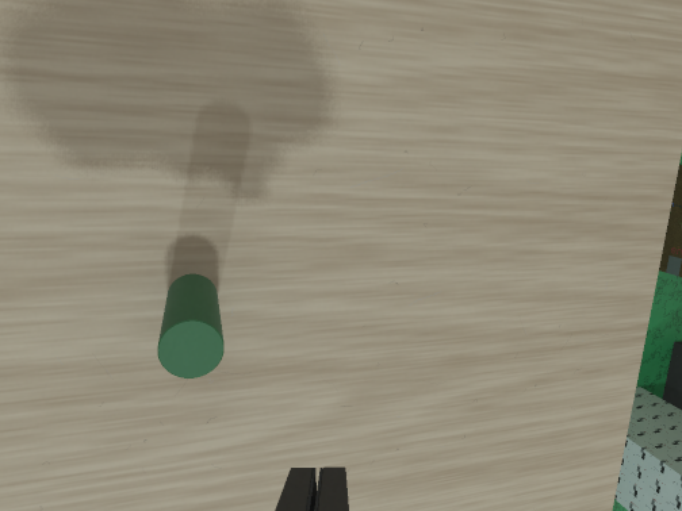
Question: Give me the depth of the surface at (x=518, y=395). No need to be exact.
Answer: roughly 37 cm

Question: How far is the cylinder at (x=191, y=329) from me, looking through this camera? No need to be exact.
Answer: roughly 21 cm

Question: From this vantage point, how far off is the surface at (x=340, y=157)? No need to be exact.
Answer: roughly 29 cm

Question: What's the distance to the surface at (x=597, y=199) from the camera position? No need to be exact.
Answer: roughly 35 cm

